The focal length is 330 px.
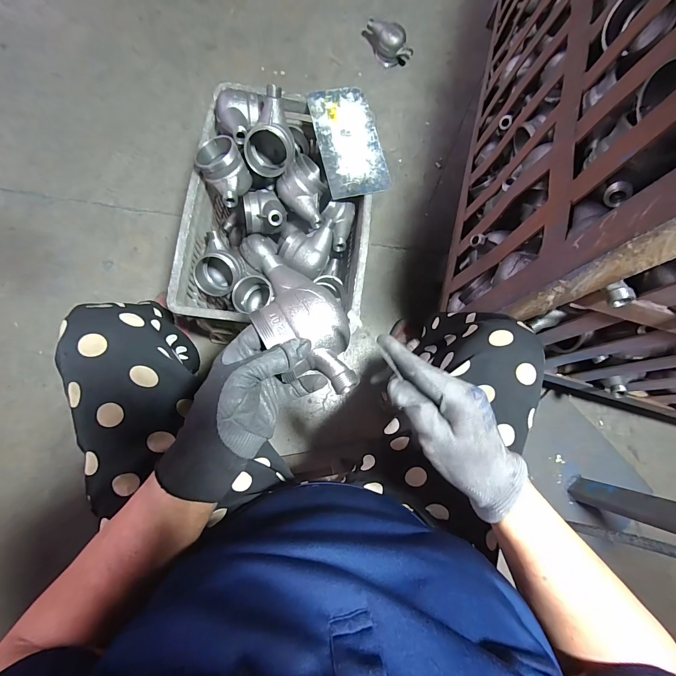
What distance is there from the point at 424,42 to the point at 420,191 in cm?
64.2

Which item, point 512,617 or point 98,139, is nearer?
point 512,617

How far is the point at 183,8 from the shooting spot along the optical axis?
3.837 ft

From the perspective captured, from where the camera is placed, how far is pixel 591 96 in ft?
1.557

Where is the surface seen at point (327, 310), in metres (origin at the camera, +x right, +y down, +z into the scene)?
(-0.010, -0.025, 0.305)

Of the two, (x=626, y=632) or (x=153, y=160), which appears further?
(x=153, y=160)

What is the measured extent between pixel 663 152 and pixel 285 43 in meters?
1.263

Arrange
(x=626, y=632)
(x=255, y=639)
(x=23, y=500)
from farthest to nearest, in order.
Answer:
(x=23, y=500) > (x=626, y=632) > (x=255, y=639)

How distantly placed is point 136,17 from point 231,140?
3.572ft

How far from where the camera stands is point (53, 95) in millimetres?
1103

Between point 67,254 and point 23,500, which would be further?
point 67,254

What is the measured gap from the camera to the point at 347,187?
2.180 feet

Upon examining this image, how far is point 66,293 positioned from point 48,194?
33.3 centimetres

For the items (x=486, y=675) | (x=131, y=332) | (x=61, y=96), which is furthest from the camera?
(x=61, y=96)

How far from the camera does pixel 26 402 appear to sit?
2.855 ft

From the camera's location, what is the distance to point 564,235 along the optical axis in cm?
43.9

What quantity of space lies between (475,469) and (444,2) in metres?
1.723

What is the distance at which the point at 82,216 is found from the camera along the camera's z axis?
3.358ft

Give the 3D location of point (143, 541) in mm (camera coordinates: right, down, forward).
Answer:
(-143, 150, 241)

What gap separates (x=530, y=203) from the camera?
64.2 cm

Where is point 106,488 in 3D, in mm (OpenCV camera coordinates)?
(-248, 161, 351)

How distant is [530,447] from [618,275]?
0.662m

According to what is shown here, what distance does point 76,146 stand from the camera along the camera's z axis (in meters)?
1.055
